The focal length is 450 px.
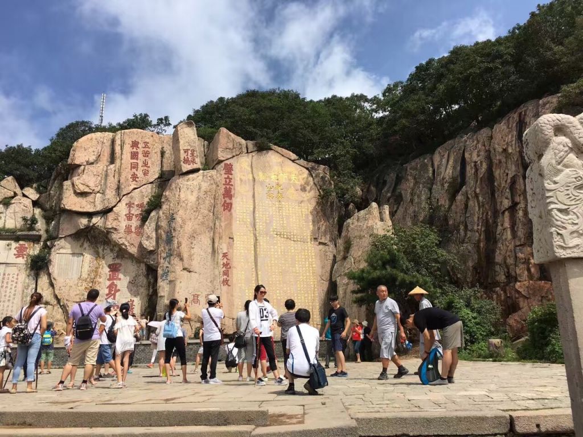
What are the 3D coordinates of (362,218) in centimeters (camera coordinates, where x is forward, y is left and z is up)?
(1402, -220, 1)

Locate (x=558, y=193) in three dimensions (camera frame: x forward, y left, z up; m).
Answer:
(2.91, -1.71, 0.16)

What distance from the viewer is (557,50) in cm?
1326

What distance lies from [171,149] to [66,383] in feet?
34.9

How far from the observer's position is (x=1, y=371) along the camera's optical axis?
5883 mm

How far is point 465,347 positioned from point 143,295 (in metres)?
9.74

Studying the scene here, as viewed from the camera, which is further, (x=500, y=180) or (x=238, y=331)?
(x=500, y=180)

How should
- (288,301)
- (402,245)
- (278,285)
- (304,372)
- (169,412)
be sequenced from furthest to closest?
1. (278,285)
2. (402,245)
3. (288,301)
4. (304,372)
5. (169,412)

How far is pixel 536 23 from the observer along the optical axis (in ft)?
46.6

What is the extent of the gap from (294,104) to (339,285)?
9023mm

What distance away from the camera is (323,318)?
48.3 feet

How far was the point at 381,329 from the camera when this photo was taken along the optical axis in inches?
243

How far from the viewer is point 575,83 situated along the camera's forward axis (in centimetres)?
1170

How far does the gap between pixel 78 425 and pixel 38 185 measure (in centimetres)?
1628

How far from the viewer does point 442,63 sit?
57.4 ft

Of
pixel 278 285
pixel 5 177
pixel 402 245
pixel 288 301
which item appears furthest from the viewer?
pixel 5 177

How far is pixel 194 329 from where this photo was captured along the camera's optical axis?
13.4 meters

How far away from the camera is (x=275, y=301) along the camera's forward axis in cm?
1423

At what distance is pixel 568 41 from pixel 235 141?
10581 mm

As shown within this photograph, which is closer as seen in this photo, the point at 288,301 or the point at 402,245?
the point at 288,301

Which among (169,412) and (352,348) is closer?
(169,412)

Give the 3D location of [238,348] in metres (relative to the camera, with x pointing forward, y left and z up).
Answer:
(6.78, 0.79, -1.95)

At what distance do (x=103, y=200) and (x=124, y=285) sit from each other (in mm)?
2932
